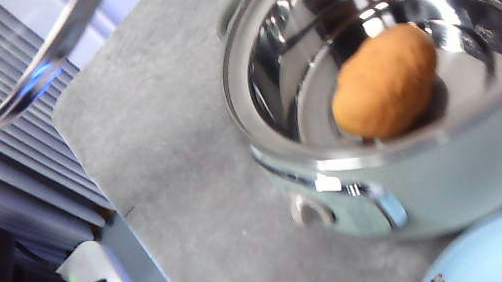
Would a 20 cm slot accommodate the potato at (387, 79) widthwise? Yes
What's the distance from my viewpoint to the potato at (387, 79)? Approx. 30.9 cm
